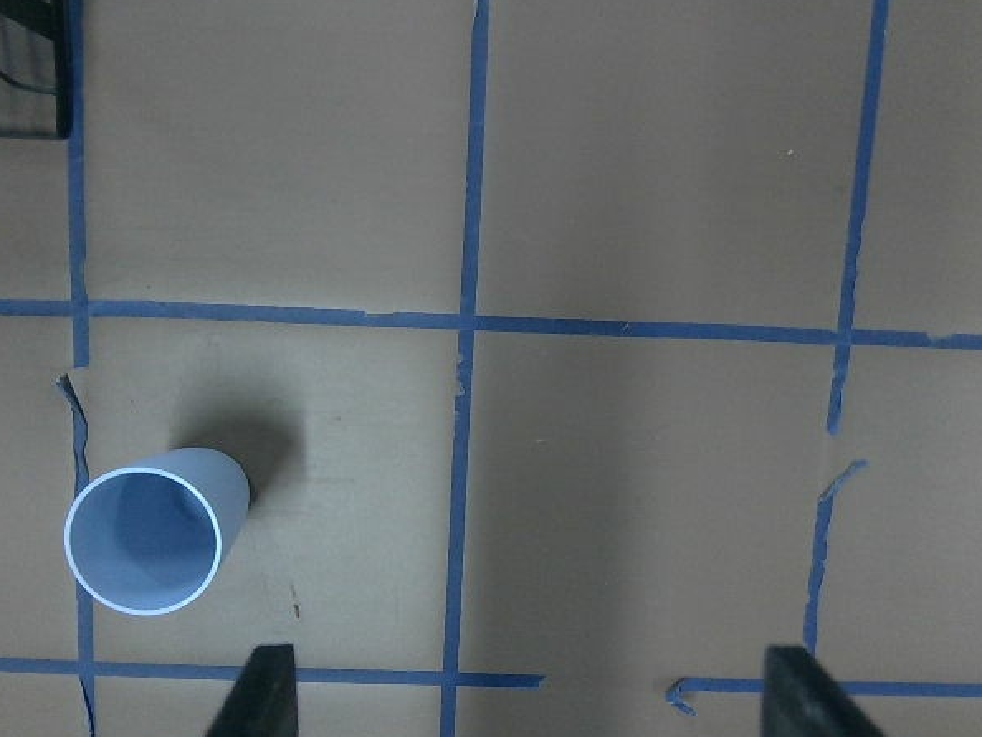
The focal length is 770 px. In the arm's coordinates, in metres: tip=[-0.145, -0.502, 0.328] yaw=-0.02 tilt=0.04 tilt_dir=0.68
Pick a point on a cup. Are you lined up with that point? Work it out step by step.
Cup: at (152, 527)
Spot straight below the gripper: (470, 435)
Offset right in the picture ≈ -0.194 m
Offset up in the picture ≈ -0.047 m
Picture right, in the arm's axes = (cos(yaw), sin(yaw)) = (cos(-0.02), sin(-0.02)) = (1.000, -0.020)
Picture up, in the arm's axes = (-sin(yaw), cos(yaw)) = (0.020, 1.000)
Move = offset right · picture right + offset up · picture up = -0.194 · (1.000, -0.020) + (-0.047) · (0.020, 1.000) = (-0.195, -0.043) m
Target = tip + move = (-0.145, -0.502) + (-0.195, -0.043) = (-0.340, -0.545) m
Length of the move = √((-0.195)² + (-0.043)²) = 0.200 m
Lined up (within 0.02 m)? 0.200 ≥ 0.02, so no
